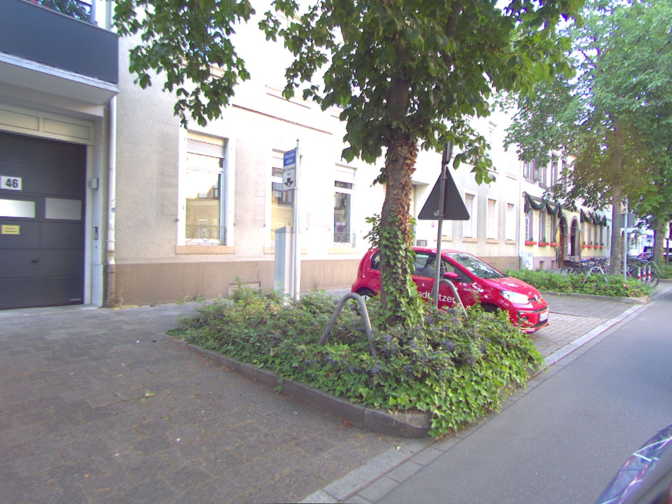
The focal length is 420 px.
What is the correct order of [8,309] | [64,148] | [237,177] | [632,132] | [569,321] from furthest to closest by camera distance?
[632,132]
[237,177]
[569,321]
[64,148]
[8,309]

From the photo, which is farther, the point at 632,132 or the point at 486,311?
the point at 632,132

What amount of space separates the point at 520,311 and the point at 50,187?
27.9 ft

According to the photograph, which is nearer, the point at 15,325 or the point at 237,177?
the point at 15,325

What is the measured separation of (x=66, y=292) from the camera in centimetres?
776

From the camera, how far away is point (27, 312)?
6.74m

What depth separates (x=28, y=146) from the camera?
285 inches

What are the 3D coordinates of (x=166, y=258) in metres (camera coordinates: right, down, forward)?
(-3.58, 0.14, 8.61)

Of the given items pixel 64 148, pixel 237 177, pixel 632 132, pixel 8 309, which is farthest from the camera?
pixel 632 132

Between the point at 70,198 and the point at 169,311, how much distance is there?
2958mm

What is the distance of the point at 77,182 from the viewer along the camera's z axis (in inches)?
310

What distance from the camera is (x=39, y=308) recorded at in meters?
7.20

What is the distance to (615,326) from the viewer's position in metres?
8.64

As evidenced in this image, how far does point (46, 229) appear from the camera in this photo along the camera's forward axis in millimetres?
7464

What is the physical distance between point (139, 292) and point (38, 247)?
1.92m

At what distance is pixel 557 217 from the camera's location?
29344 millimetres

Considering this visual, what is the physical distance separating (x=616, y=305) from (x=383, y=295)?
987cm

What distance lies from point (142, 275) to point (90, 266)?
0.98 metres

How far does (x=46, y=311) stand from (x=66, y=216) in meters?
1.89

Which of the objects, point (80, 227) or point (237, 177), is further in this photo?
point (237, 177)

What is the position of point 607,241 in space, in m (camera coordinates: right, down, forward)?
(24.99, -0.92, 40.05)

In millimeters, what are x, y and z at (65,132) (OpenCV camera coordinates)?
(-5105, -2165, 7555)

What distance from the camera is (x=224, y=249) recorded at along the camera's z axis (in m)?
9.63
